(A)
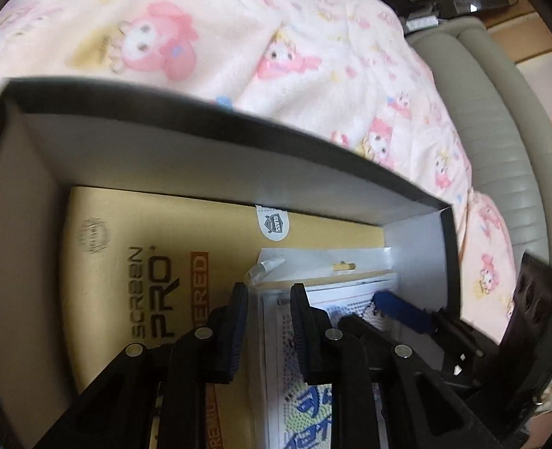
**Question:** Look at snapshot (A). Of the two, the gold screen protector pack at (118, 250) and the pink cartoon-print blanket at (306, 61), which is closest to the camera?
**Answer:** the gold screen protector pack

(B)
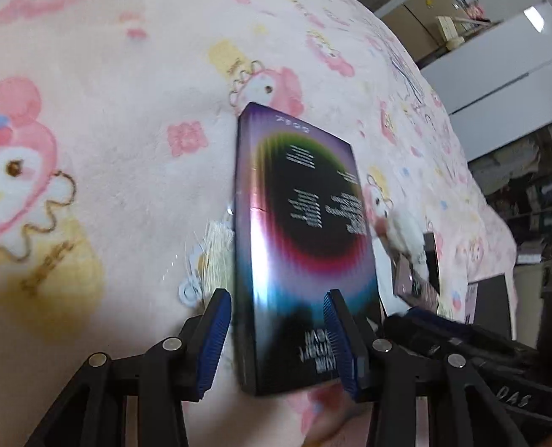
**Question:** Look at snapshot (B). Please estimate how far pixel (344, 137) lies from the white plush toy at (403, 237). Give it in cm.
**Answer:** 11.4cm

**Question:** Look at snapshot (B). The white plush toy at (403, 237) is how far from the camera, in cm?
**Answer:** 23.2cm

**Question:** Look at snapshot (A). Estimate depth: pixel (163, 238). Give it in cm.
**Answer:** 11.7cm

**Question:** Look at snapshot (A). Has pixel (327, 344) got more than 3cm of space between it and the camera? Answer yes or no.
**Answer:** yes

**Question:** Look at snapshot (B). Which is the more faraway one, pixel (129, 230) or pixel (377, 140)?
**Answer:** pixel (377, 140)

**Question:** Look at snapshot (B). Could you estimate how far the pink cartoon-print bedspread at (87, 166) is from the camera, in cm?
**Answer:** 8.5cm

